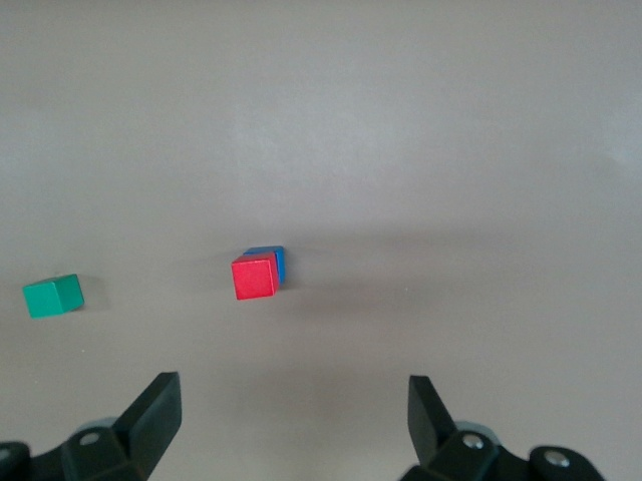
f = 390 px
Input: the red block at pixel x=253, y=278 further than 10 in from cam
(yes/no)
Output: Yes
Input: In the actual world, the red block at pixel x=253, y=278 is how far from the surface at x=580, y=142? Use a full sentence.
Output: Measured point to point, the red block at pixel x=253, y=278 and the surface at x=580, y=142 are 19.2 in apart.
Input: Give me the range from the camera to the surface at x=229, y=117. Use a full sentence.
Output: The camera sees the surface at x=229, y=117 at a depth of 21.6 in.
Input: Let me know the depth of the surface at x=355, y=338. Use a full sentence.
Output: In camera coordinates, the surface at x=355, y=338 has a depth of 23.5 in.
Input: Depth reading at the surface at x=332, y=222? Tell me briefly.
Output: The surface at x=332, y=222 is at a depth of 22.4 in.
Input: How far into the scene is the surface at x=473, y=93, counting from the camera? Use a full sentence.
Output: The z-distance from the camera to the surface at x=473, y=93 is 21.0 in.
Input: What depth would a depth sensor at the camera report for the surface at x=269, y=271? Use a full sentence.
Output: From the lens, the surface at x=269, y=271 is about 19.0 in away.
